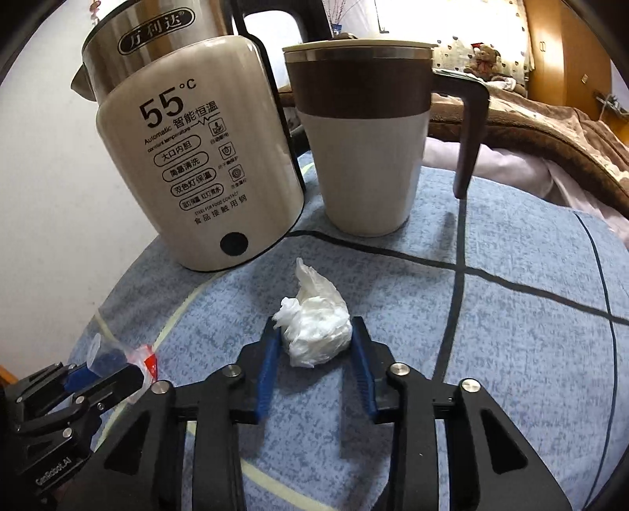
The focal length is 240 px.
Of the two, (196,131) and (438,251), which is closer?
(196,131)

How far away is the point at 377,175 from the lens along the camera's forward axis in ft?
0.421

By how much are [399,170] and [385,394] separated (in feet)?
0.379

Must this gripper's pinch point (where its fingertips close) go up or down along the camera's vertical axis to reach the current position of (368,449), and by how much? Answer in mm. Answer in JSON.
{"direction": "down", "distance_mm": 47}

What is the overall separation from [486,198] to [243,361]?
223 mm

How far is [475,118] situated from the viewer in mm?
100

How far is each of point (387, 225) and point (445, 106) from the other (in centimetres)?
37.3

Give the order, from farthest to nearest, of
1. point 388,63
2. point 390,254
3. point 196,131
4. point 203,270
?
point 203,270 → point 390,254 → point 196,131 → point 388,63

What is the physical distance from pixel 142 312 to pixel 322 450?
169mm

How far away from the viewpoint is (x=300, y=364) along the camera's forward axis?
0.104m

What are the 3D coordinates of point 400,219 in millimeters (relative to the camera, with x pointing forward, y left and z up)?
(163, -63, 33)

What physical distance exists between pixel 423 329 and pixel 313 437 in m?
0.079

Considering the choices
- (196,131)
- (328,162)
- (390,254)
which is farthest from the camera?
(390,254)

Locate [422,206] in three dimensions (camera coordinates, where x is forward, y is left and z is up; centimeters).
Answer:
(18.2, -9.0, 4.8)

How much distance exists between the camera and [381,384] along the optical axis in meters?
0.073

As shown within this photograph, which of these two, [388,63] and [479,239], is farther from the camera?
[479,239]

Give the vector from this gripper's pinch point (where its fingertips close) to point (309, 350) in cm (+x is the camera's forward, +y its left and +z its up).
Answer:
(-2.9, 0.3, 0.0)

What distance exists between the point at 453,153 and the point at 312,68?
0.314 meters

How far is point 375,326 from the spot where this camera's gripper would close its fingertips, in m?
0.033

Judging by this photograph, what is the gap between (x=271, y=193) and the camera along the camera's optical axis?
166 mm

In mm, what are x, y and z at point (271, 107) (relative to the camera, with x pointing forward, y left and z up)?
(139, 28, 107)

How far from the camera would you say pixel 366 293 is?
5.51 inches

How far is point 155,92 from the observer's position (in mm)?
82

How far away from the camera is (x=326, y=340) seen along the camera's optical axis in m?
0.100

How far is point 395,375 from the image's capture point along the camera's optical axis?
0.241ft

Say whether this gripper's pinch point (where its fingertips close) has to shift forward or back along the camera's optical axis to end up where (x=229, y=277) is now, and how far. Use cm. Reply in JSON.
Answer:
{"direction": "forward", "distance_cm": 4.1}

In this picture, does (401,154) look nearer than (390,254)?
Yes
